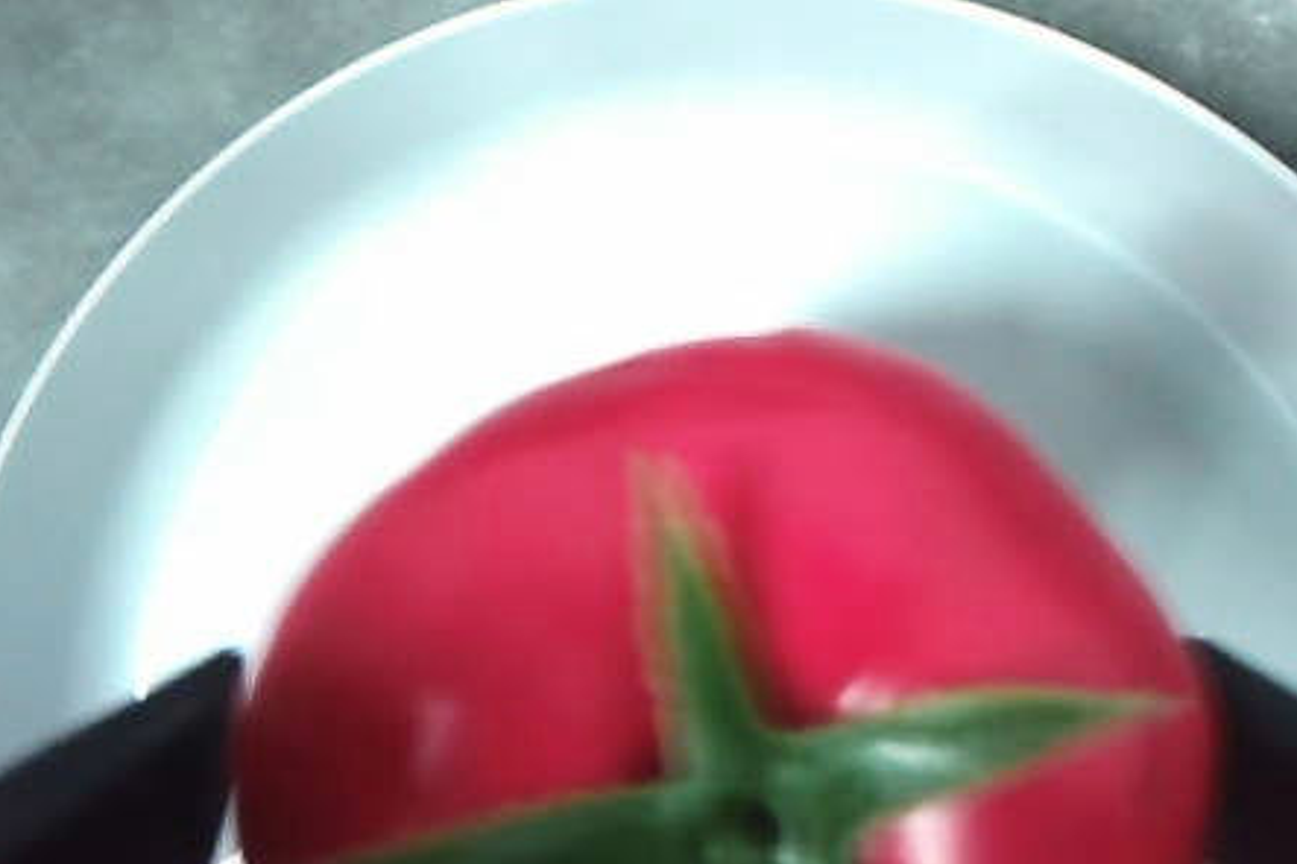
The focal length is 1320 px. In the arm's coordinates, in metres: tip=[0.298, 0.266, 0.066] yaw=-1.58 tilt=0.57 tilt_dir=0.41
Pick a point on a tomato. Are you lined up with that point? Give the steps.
Tomato: at (718, 637)
Going straight down, the gripper lands at: (722, 685)
Error right in the picture ~ 0.008 m
Error up in the picture ~ 0.006 m
Picture right, in the arm's axes = (cos(yaw), sin(yaw)) = (cos(-1.58), sin(-1.58)) = (-0.009, -1.000)
Picture up, in the arm's axes = (-sin(yaw), cos(yaw)) = (1.000, -0.009)
Move = error right * picture right + error up * picture up = 0.008 * (-0.009, -1.000) + 0.006 * (1.000, -0.009) = (0.006, -0.008) m
Goal = tip + move = (0.298, 0.266) + (0.006, -0.008) = (0.304, 0.258) m
Length of the move = sqrt(0.006**2 + (-0.008)**2) = 0.010 m
Lined up (within 0.02 m)? 0.010 < 0.02, so yes
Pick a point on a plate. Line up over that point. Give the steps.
Plate: at (633, 136)
Going straight down, the gripper lands at: (722, 685)
Error right in the picture ~ -0.019 m
Error up in the picture ~ 0.062 m
Picture right, in the arm's axes = (cos(yaw), sin(yaw)) = (cos(-1.58), sin(-1.58)) = (-0.009, -1.000)
Picture up, in the arm's axes = (-sin(yaw), cos(yaw)) = (1.000, -0.009)
Move = error right * picture right + error up * picture up = -0.019 * (-0.009, -1.000) + 0.062 * (1.000, -0.009) = (0.062, 0.018) m
Goal = tip + move = (0.298, 0.266) + (0.062, 0.018) = (0.360, 0.284) m
Length of the move = sqrt(0.062**2 + 0.018**2) = 0.065 m
Lined up before moving (within 0.02 m)? 0.065 >= 0.02, so no
